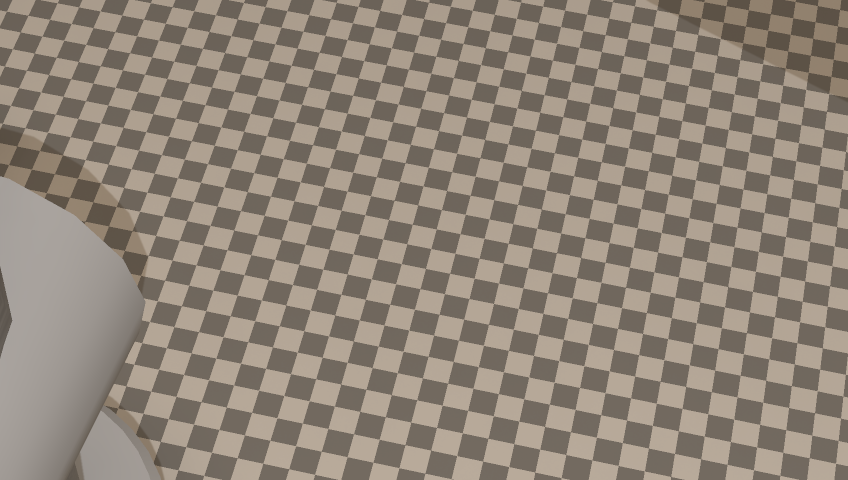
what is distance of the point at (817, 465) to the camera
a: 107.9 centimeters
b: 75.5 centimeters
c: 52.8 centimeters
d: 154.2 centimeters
b
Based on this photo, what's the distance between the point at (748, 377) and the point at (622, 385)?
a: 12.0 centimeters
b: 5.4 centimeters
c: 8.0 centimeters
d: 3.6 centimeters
b
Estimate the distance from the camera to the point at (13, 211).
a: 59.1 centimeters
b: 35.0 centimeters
a
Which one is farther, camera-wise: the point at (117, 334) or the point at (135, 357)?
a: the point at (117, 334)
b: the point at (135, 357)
b
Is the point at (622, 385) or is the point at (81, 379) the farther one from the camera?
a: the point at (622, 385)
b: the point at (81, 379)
a
